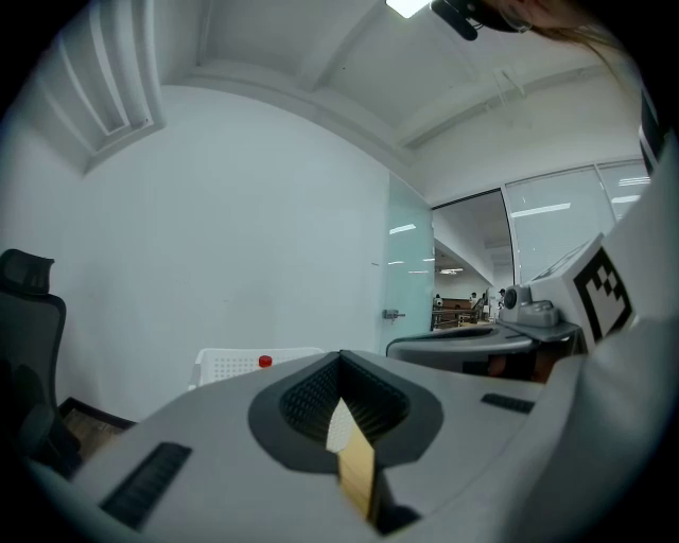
Distance, the spot at pixel (305, 195) to the basket at (229, 367)?
=> 102.1 cm
i need the depth for the basket at (229, 367)
=> 34.3 cm
Figure out the depth difference between the spot at pixel (465, 303) and the closer spot at pixel (305, 195)
=> 321.5 cm
Which is closer to where the photo was taken from, the spot at pixel (363, 226) or the spot at pixel (213, 165)?
=> The spot at pixel (213, 165)
Based on this photo, what's the distance between the spot at pixel (251, 277) and the spot at pixel (441, 208)?
=> 230.0 cm
From the camera, how far is the spot at pixel (441, 208)?
=> 185.5 cm
Looking at this photo, what's the depth of the spot at pixel (251, 277)?
=> 82.1 cm
How far off is the spot at pixel (281, 220) from whoever took this picture?
=> 92.0 cm
